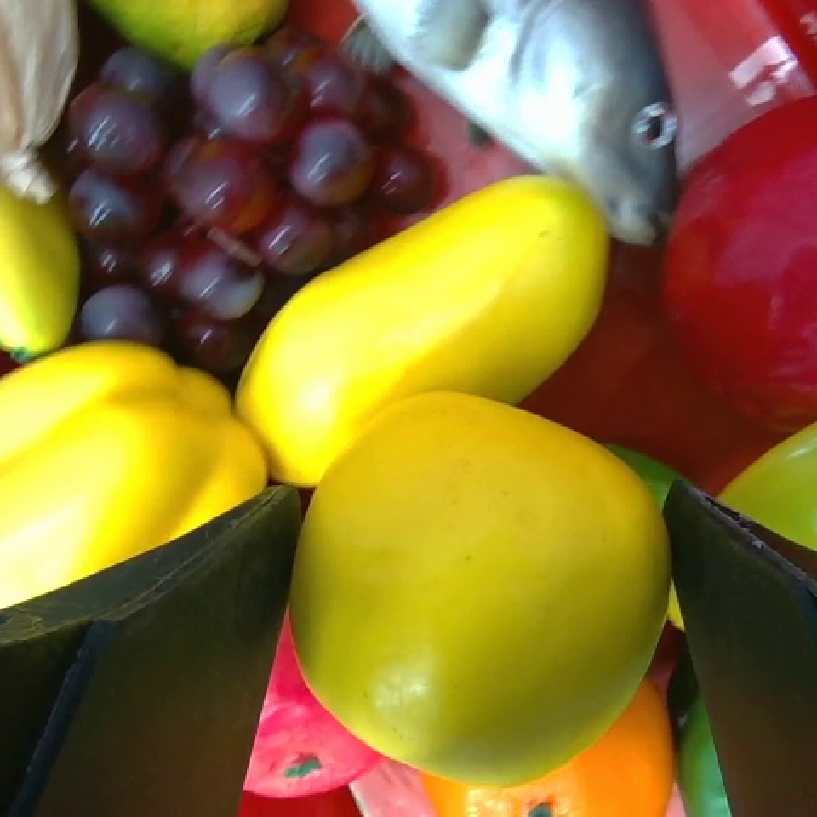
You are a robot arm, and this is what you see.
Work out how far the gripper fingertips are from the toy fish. Around 99 millimeters
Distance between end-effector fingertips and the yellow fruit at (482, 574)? Around 43 millimeters
